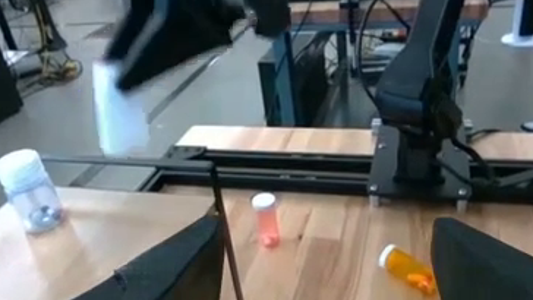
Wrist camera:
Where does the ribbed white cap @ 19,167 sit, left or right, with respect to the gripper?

Left

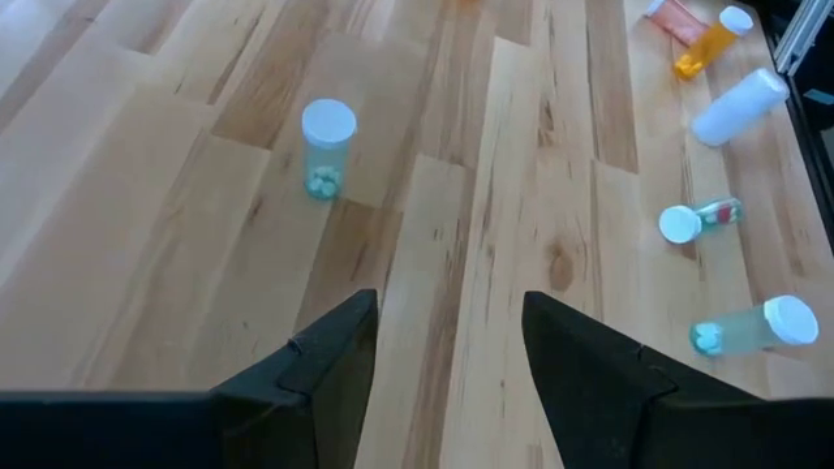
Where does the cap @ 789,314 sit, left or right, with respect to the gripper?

Right

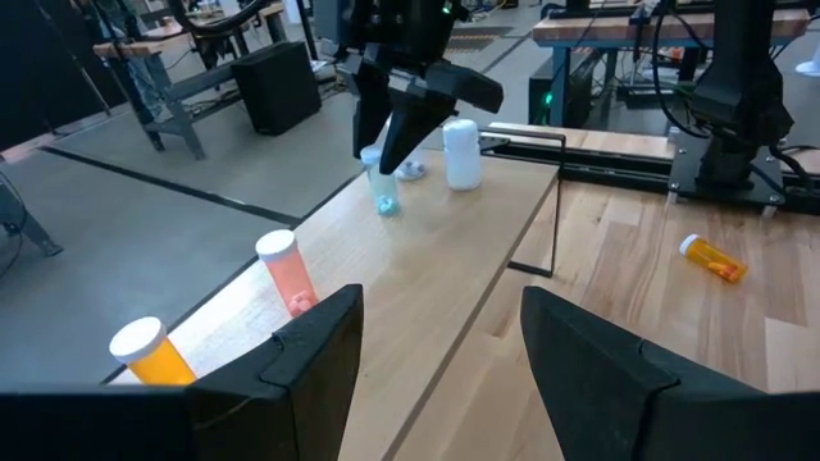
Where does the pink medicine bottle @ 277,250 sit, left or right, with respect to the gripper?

Left

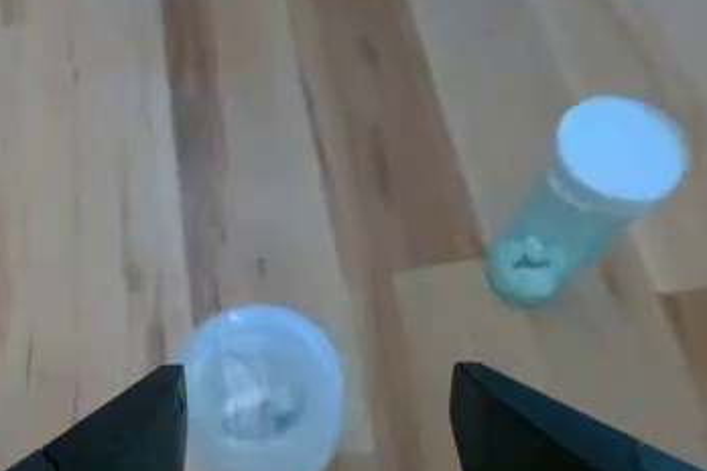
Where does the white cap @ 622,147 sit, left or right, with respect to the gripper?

Right

